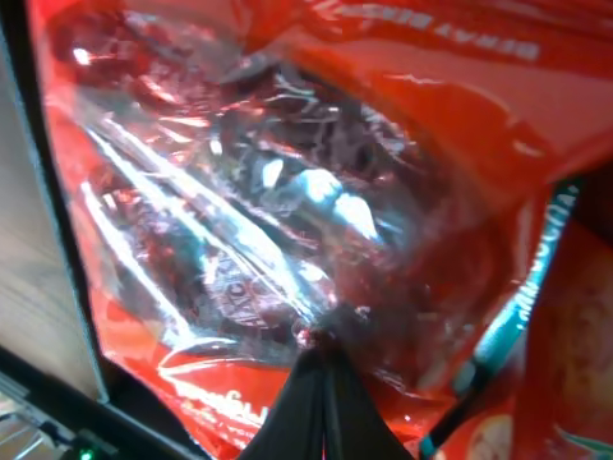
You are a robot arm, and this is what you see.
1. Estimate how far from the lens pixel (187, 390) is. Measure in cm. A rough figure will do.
about 12 cm
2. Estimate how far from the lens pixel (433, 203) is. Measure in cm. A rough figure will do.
about 9 cm
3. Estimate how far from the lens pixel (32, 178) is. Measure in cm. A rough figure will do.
about 26 cm
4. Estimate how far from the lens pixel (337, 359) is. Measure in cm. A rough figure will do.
about 8 cm
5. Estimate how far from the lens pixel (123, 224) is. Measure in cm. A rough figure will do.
about 13 cm
